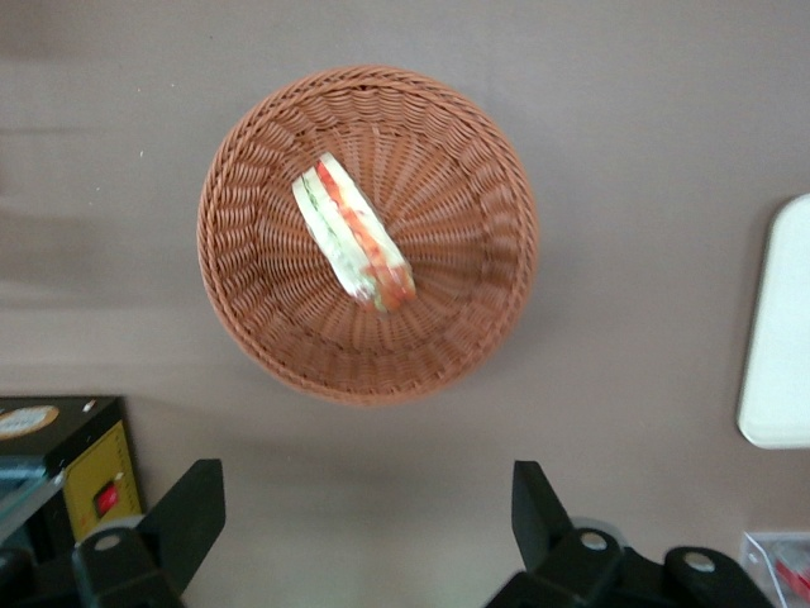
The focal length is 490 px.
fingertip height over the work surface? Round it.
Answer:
~34 cm.
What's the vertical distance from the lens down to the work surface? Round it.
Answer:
~48 cm.
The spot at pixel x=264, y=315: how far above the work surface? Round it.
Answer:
~3 cm.
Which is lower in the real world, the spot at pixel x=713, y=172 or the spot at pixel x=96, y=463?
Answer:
The spot at pixel x=713, y=172.
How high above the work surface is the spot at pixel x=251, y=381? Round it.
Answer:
~0 cm.
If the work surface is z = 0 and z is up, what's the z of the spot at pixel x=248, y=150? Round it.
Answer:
~5 cm.
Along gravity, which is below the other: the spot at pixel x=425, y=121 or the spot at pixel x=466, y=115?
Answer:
The spot at pixel x=425, y=121.
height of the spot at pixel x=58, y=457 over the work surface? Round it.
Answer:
~11 cm.
